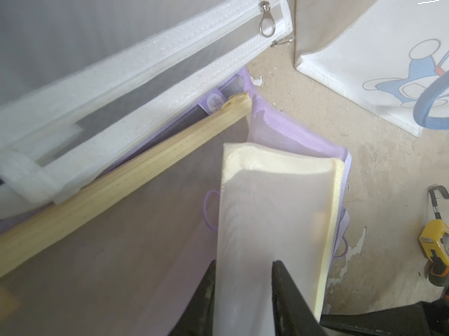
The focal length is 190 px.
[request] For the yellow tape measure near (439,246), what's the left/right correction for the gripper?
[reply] 279 millimetres to the right.
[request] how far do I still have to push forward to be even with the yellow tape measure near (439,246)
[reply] About 131 millimetres.
